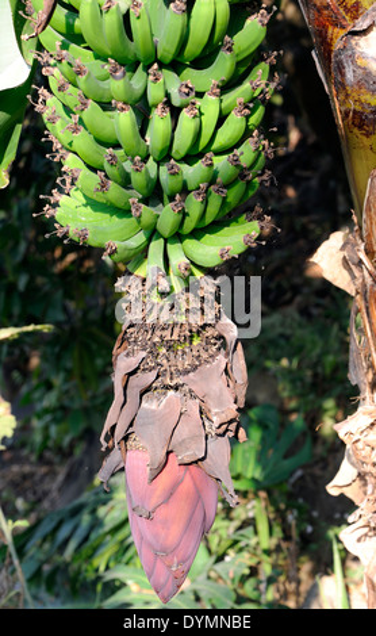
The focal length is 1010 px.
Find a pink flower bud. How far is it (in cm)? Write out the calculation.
Location: (168, 517)
Edge pixels: (168, 453), (169, 598)
Size in pixels = sqrt((169 - 168)^2 + (598 - 453)^2) = 145 px
Actual size ≈ 17.2 cm
Depth = focal length * actual size / size in pixels = 1010 * 17.2 / 145 = 119.8 cm
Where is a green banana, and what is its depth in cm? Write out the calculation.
Location: (96, 229)
Edge pixels: (56, 219), (137, 232)
Size in pixels = sqrt((137 - 56)^2 + (232 - 219)^2) = 82 px
Actual size ≈ 9.9 cm
Depth = focal length * actual size / size in pixels = 1010 * 9.9 / 82 = 121.9 cm
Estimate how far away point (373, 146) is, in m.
1.22
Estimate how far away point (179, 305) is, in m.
1.21
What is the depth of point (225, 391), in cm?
119.5
